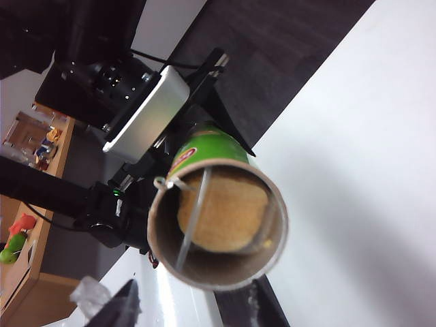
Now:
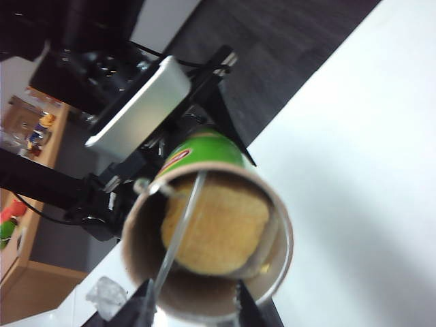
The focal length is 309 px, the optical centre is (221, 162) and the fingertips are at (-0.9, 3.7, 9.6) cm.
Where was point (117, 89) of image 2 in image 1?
[124, 97]
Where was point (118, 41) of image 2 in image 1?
[120, 51]
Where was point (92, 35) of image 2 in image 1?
[96, 47]
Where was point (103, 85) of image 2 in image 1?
[110, 93]
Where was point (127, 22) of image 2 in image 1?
[127, 33]
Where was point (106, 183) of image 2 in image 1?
[121, 182]
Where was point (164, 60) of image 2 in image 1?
[164, 70]
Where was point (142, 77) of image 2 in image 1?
[146, 86]
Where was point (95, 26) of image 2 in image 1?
[98, 39]
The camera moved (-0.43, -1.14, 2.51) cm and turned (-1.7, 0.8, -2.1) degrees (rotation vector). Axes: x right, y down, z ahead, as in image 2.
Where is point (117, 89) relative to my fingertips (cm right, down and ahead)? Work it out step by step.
Same point in image 1: (124, 97)
Lens distortion: small
With the camera's turn undone = (124, 97) rotated by (1.7, -0.8, 2.1) degrees = (121, 83)
Shift in y = 83 - 89 = -6 px, too small to triangulate
Depth ≈ 21.7 cm
Right of the camera = (x - centre x) · depth / focal length = (117 - 221) · 21.7 / 309 = -7.3 cm
Down from the camera = (y - centre y) · depth / focal length = (89 - 162) · 21.7 / 309 = -5.1 cm
From the fingertips = (right, down, depth) - fingertips = (-7.3, -5.1, 21.7) - (-0.9, 3.7, 9.6) = (-6.4, -8.8, 12.1) cm
Between the fingers? no
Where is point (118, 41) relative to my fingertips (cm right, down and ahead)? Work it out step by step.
Same point in image 1: (120, 51)
Lens distortion: small
With the camera's turn undone = (120, 51) rotated by (1.7, -0.8, 2.1) degrees = (118, 36)
Shift in y = 36 - 41 = -5 px, too small to triangulate
Depth ≈ 23.3 cm
Right of the camera = (x - centre x) · depth / focal length = (118 - 221) · 23.3 / 309 = -7.8 cm
Down from the camera = (y - centre y) · depth / focal length = (41 - 162) · 23.3 / 309 = -9.1 cm
From the fingertips = (right, down, depth) - fingertips = (-7.8, -9.1, 23.3) - (-0.9, 3.7, 9.6) = (-6.9, -12.8, 13.7) cm
Between the fingers? no
